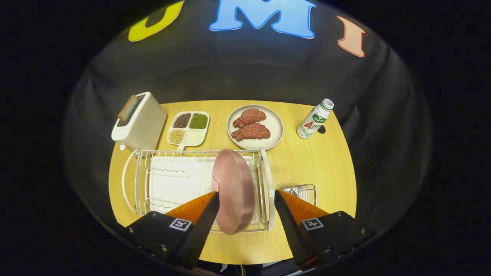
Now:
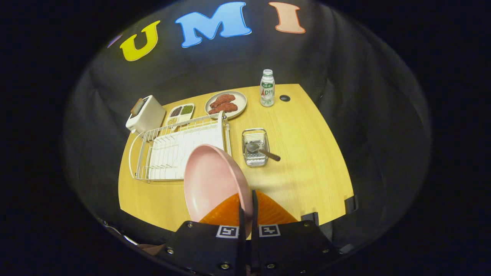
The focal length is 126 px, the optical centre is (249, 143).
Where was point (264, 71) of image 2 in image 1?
[325, 101]
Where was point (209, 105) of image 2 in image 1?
[232, 122]
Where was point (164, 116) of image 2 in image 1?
[165, 123]
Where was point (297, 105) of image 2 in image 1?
[331, 140]
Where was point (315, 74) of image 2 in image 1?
[348, 100]
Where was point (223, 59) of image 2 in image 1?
[262, 60]
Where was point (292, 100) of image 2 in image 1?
[327, 132]
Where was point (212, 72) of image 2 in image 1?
[242, 74]
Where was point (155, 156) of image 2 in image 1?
[155, 185]
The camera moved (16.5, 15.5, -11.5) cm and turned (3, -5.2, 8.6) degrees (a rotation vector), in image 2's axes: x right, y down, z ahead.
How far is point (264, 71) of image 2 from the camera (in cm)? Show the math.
Same point in image 1: (325, 101)
Lens distortion: too large to triangulate
Estimated depth ≈ 39.2 cm
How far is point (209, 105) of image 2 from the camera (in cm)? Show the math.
Same point in image 1: (232, 122)
Lens distortion: too large to triangulate
Estimated depth ≈ 57.6 cm
